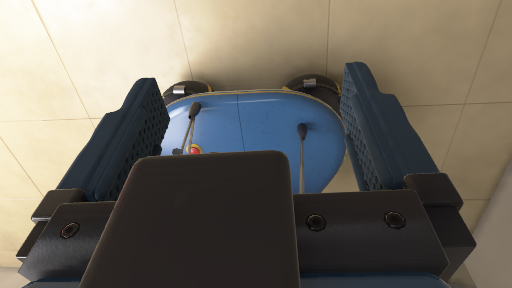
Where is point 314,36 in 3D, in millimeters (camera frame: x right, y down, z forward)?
(177, -326, 888)

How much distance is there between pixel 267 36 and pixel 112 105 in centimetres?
63.6

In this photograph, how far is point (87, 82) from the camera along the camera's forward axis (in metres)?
1.054

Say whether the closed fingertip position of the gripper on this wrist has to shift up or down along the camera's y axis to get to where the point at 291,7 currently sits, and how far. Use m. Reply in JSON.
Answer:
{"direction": "up", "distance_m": 0.367}

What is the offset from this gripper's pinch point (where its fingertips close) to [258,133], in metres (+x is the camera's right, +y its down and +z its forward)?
(0.010, -0.001, 0.632)

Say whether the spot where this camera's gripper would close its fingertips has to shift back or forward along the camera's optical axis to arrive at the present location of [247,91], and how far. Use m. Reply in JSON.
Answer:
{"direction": "forward", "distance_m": 0.600}

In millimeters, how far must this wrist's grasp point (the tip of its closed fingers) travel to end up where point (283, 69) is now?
836

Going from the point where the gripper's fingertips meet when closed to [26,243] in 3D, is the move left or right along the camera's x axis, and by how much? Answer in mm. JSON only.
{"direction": "left", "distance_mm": 63}

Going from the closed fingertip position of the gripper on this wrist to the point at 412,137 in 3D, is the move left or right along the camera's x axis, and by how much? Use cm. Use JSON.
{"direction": "right", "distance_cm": 5.6}

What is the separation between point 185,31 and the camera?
3.003ft

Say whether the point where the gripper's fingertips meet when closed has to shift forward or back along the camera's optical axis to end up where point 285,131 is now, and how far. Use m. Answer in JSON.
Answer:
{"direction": "forward", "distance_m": 0.621}

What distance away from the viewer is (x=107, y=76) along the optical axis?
3.388 feet

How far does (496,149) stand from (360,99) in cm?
125.2

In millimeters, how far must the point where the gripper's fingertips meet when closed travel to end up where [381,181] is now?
86

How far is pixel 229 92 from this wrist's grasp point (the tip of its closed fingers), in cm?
61.9

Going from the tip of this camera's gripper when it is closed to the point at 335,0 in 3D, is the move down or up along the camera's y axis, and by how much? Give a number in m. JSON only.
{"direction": "up", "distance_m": 0.377}

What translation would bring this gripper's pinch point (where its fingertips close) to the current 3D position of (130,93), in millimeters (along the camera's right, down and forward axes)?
(-57, 3, -17)

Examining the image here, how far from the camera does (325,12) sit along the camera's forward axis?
2.777ft

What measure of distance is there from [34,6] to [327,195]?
3.883 feet

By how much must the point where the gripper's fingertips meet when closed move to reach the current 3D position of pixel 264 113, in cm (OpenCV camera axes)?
(2.5, -5.1, 59.5)
